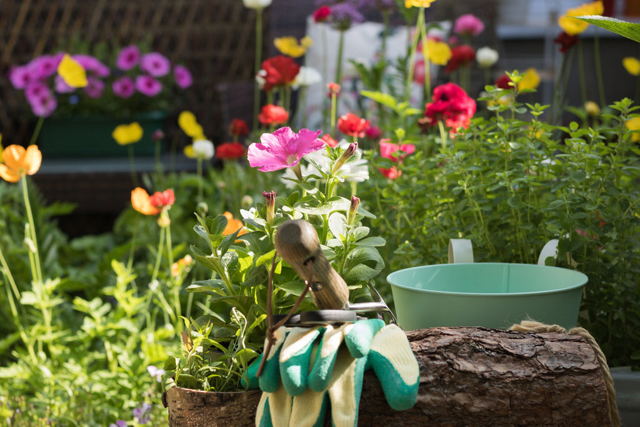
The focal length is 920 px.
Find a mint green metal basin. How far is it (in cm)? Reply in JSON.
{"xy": [486, 295], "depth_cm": 89.6}
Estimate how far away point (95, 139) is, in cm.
302.3
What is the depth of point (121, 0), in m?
3.260
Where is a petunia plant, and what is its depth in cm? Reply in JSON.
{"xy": [262, 258], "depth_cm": 87.0}
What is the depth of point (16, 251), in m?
1.814
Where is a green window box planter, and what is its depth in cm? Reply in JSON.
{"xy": [96, 136], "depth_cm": 302.1}
